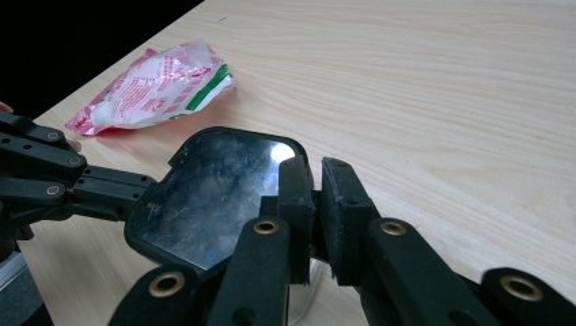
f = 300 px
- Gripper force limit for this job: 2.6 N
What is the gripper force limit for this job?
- The gripper force limit is 2.6 N.
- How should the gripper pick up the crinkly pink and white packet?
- Grip it gently across its middle so the soft packaging isn't torn or its contents crushed.
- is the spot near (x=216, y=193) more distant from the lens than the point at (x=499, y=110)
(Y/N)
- N.
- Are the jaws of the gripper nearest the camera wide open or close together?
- The jaws are close together, with only a narrow gap between them.
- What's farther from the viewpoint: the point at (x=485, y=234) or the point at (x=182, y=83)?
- The point at (x=182, y=83).
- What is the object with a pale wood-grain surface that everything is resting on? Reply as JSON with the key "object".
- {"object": "table"}
